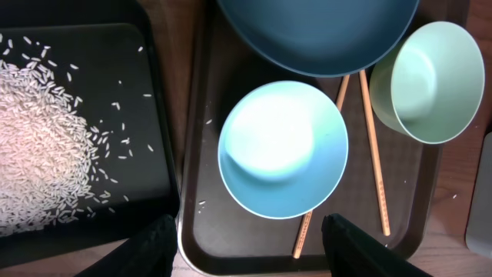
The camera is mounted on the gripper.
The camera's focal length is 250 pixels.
How far laterally do the gripper fingers have to travel to be aligned with the black tray at (x=94, y=31)?
129 millimeters left.
Measure how far the dark blue bowl at (x=324, y=38) is from the gripper's fingertips.
About 224 millimeters.
Identify whether the light blue bowl at (x=279, y=192) is left or right of the gripper in the image.
Right.
According to the camera on the gripper, do we move up or down to point at the black tray at (x=94, y=31)?
Up.
how far ahead along the gripper direction is the black tray at (x=94, y=31)
About 156 millimeters.
